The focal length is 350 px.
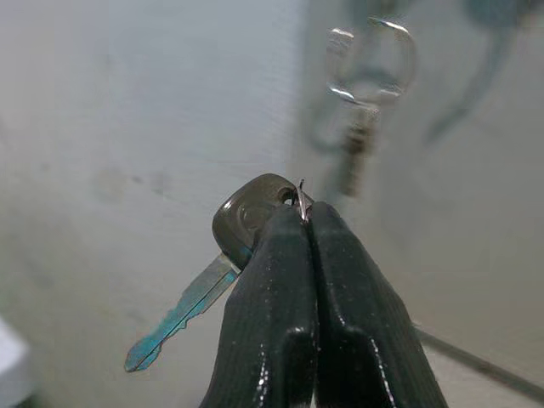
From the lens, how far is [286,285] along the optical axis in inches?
2.50

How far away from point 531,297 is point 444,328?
0.048 metres

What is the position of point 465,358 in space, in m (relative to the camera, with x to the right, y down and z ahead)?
(0.110, 0.090, 0.194)

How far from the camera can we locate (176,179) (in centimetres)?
31.8

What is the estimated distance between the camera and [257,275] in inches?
2.64

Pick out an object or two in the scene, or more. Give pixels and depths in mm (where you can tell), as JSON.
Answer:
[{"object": "hanging ring", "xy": [371, 61]}, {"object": "dark-headed key", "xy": [247, 212], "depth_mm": 113}]

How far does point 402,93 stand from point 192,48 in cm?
17.3

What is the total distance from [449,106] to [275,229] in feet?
0.451

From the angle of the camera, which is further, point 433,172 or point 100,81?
point 100,81

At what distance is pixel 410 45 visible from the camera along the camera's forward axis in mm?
175

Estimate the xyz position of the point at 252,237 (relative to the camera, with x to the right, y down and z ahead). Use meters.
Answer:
(-0.006, 0.012, 0.108)

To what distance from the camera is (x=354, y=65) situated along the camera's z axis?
0.638 ft

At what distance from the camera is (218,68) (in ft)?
0.856

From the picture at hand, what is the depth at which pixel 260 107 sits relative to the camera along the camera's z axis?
24.4 centimetres

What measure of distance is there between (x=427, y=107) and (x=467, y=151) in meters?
0.030

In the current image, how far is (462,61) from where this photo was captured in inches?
6.45

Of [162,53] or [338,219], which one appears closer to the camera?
[338,219]

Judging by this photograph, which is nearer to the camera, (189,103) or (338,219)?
(338,219)
